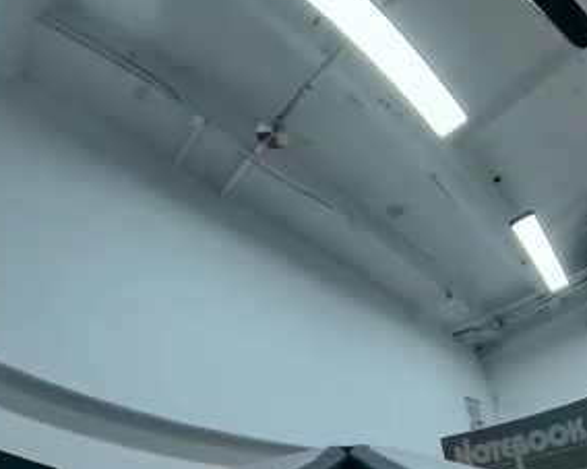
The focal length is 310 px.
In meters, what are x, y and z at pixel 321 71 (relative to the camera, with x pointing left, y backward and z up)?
(-0.139, -1.736, 0.938)

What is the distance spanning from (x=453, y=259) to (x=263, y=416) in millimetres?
2537

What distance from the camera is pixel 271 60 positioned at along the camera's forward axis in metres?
2.021

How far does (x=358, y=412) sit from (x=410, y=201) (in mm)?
1834

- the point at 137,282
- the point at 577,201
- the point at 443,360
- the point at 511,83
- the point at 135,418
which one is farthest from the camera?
the point at 443,360

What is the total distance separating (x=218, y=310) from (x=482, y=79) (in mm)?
2463

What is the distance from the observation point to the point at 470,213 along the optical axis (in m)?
2.561

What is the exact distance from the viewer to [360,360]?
7.561 ft

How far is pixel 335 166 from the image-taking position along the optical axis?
2.518 metres

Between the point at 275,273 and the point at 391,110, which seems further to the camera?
the point at 275,273

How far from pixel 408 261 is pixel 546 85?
191.5 cm

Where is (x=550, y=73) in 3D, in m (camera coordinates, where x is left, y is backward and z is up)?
(-1.883, -1.849, 1.342)

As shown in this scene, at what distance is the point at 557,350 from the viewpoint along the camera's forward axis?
10.017 feet

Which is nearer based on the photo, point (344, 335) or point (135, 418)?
point (135, 418)

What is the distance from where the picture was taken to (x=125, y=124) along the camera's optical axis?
2.138m

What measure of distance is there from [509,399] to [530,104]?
3.675 meters

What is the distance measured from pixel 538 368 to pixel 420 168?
325.7 cm

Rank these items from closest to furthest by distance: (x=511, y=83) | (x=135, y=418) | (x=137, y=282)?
1. (x=135, y=418)
2. (x=137, y=282)
3. (x=511, y=83)

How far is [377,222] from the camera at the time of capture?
9.030 feet

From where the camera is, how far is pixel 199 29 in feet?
6.269

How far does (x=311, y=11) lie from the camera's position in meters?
1.685

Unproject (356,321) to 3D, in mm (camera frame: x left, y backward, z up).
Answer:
(-539, -2570, -745)

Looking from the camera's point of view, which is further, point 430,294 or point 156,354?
point 430,294
